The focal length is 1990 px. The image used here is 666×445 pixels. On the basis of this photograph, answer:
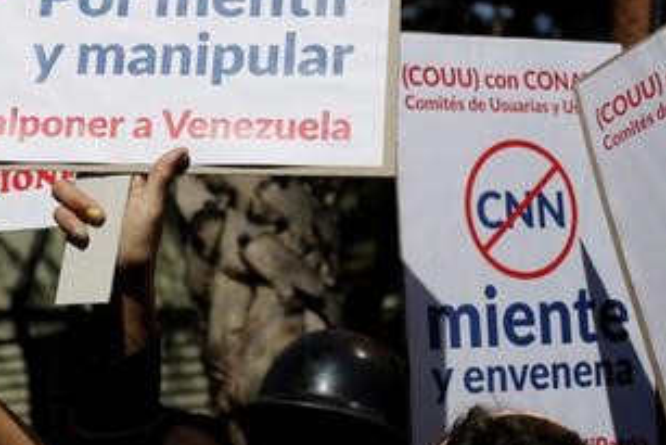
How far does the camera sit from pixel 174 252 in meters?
23.2

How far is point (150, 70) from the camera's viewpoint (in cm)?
340

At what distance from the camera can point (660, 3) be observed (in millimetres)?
6343

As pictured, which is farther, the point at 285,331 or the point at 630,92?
the point at 285,331

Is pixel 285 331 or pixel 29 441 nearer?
pixel 29 441

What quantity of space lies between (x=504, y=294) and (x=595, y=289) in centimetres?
19

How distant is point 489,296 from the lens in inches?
163

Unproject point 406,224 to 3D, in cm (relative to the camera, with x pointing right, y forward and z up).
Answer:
(15, 415, 0)

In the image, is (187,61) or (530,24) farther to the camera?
(530,24)

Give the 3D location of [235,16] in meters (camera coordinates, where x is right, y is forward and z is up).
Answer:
(-0.17, 3.45, 0.36)

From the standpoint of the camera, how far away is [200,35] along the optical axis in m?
3.43

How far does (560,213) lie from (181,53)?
43.8 inches

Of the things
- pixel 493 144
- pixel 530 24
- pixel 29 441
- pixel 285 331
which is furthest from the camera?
pixel 530 24

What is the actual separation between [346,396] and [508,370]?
344 millimetres

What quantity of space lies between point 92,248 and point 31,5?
563 millimetres

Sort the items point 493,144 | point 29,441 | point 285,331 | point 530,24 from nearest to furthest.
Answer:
point 29,441
point 493,144
point 285,331
point 530,24

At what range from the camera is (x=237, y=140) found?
333 cm

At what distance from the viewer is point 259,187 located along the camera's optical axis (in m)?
6.02

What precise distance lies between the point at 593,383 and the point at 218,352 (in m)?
2.05

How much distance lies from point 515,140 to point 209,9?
1009mm

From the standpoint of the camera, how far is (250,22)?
344 cm

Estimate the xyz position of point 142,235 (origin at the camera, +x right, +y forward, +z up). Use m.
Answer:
(-0.30, 3.17, -0.02)

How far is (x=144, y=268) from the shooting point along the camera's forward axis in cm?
314
